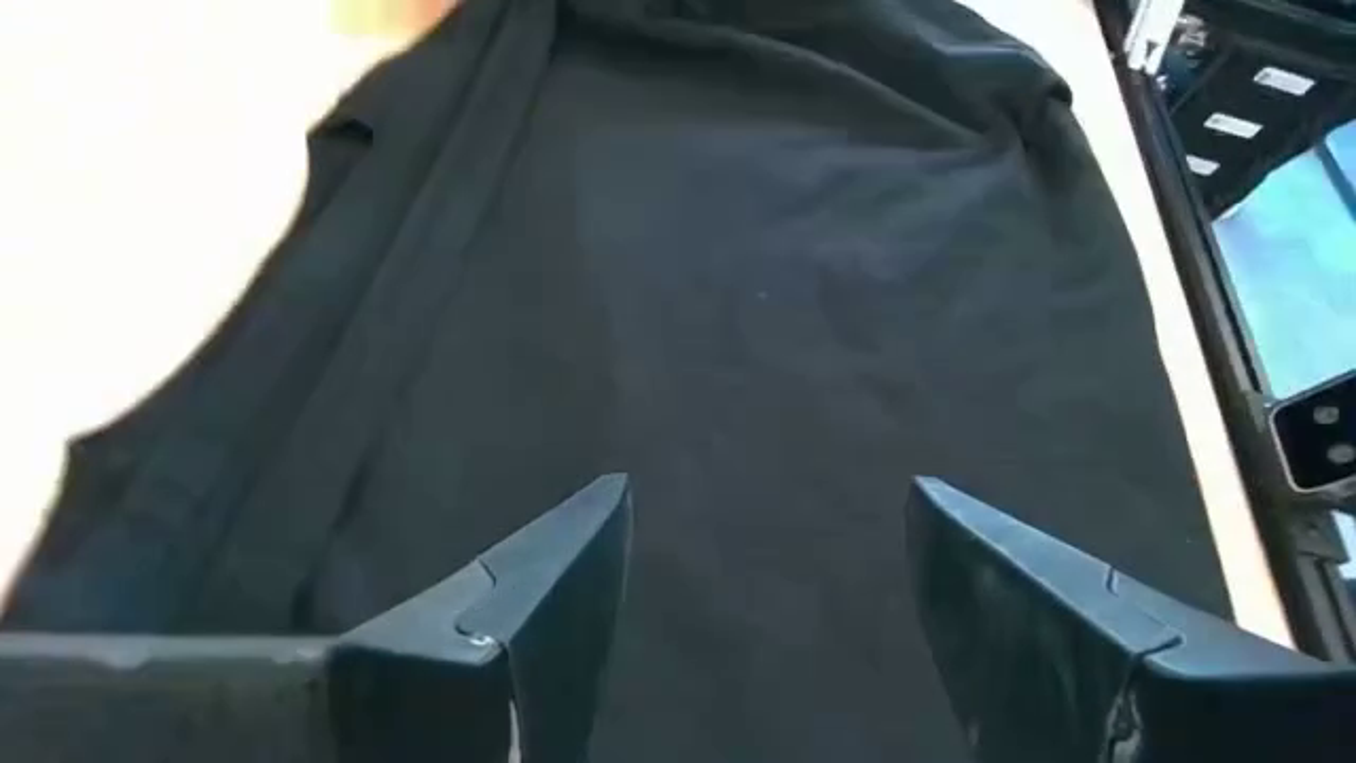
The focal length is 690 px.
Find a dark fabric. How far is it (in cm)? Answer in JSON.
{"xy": [704, 251], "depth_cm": 30.1}
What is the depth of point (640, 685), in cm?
20.7
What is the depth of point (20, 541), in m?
0.195
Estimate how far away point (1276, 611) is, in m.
0.277
